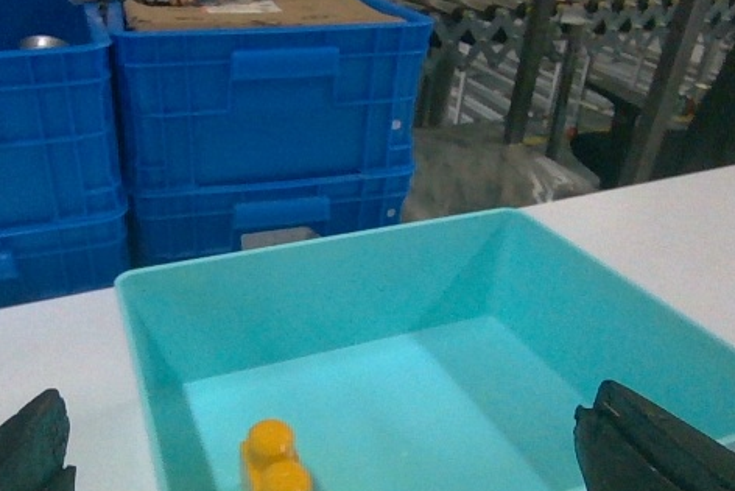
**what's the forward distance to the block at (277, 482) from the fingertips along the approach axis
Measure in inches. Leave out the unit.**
5.3

